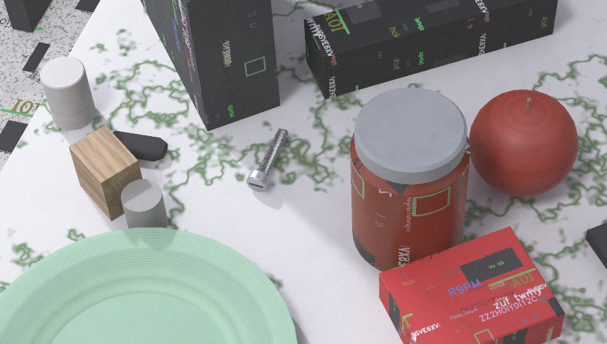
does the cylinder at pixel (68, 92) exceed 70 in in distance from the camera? no
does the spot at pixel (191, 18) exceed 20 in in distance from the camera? yes
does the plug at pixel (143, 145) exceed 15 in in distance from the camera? yes
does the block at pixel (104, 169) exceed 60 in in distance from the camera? no
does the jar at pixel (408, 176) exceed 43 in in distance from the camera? no
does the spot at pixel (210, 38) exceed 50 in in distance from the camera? no
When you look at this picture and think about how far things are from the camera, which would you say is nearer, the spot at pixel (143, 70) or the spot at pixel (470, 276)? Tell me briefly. The spot at pixel (470, 276).
